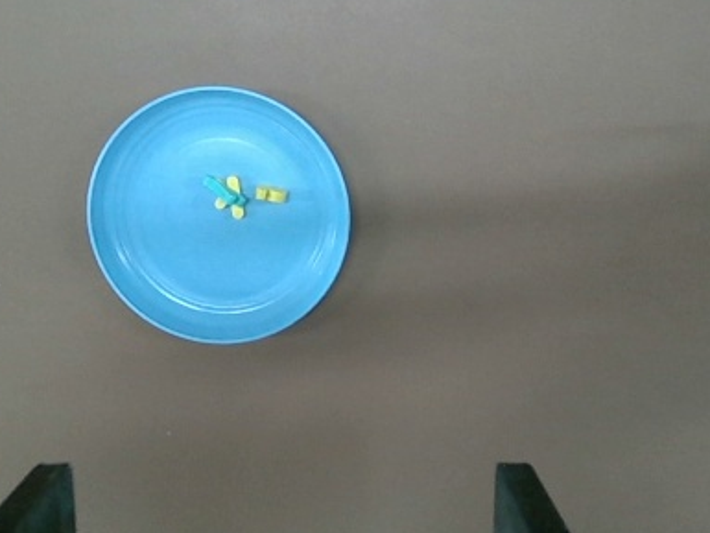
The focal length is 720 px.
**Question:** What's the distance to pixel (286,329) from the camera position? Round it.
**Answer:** ~0.56 meters

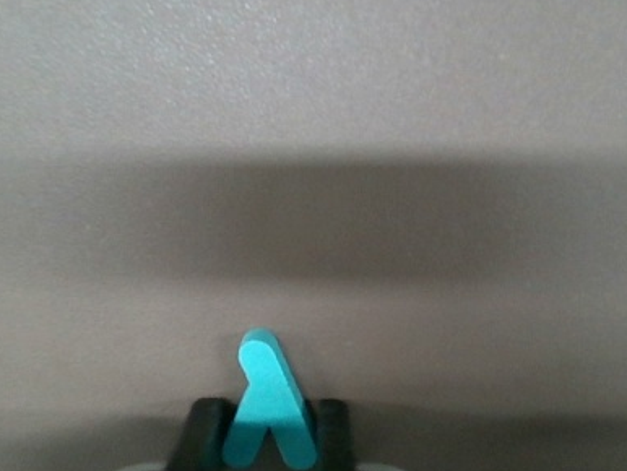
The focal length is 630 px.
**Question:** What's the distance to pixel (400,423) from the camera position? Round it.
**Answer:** ~0.16 meters

